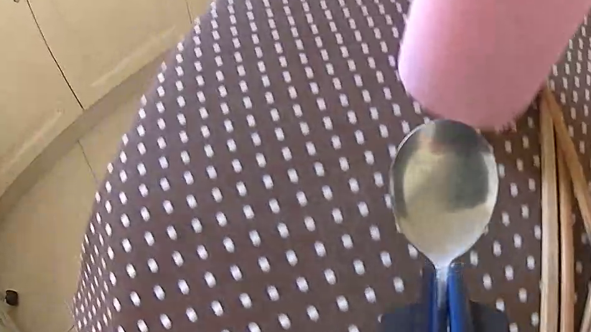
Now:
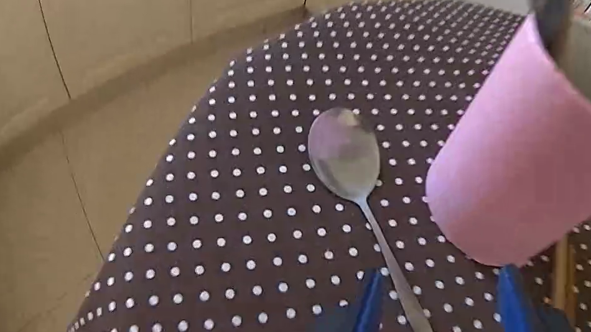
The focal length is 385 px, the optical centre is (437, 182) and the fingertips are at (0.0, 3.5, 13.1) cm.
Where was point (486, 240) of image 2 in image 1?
[462, 96]
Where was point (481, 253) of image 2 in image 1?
[463, 112]
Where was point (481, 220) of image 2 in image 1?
[450, 71]
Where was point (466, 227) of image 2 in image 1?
[439, 87]
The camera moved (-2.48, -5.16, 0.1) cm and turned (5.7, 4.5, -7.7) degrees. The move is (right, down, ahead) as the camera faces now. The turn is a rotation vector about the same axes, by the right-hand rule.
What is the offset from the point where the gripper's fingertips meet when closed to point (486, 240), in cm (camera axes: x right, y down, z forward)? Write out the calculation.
Same point in image 1: (462, 96)
Lens distortion: small
Corrected for the turn = (462, 96) rotated by (-5.7, -4.5, 7.7) degrees = (440, 138)
Shift in y = 138 - 240 = -102 px
Pixels from centre = 138 - 182 = -44 px
Depth = (focal length * move down - pixels from centre * move ahead) / shift = (385 * (-5.16) - (-44) * 0.1) / (-102) = (-1986.6 - (-4.4)) / (-102) = -1982.2 / (-102) = 19.4 cm
Right of the camera = (x - centre x) * depth / focal length = (486 - 437) * 19.4 / 385 = 2.5 cm
Down from the camera = (y - centre y) * depth / focal length = (240 - 182) * 19.4 / 385 = 2.9 cm
From the fingertips = (right, down, depth) - fingertips = (2.5, 2.9, 19.4) - (0.0, 3.5, 13.1) = (2.5, -0.6, 6.3) cm
Between the fingers? no
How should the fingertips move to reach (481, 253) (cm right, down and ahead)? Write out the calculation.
Same point in image 1: (463, 112)
Lens distortion: small
Corrected for the turn = (463, 112) rotated by (-5.7, -4.5, 7.7) degrees = (439, 153)
Shift in y = 153 - 253 = -100 px
Pixels from centre = 153 - 182 = -29 px
Depth = (focal length * move down - pixels from centre * move ahead) / shift = (385 * (-5.16) - (-29) * 0.1) / (-100) = (-1986.6 - (-2.9)) / (-100) = -1983.7 / (-100) = 19.8 cm
Right of the camera = (x - centre x) * depth / focal length = (481 - 437) * 19.8 / 385 = 2.3 cm
Down from the camera = (y - centre y) * depth / focal length = (253 - 182) * 19.8 / 385 = 3.7 cm
From the fingertips = (right, down, depth) - fingertips = (2.3, 3.7, 19.8) - (0.0, 3.5, 13.1) = (2.3, 0.2, 6.7) cm
Between the fingers? no
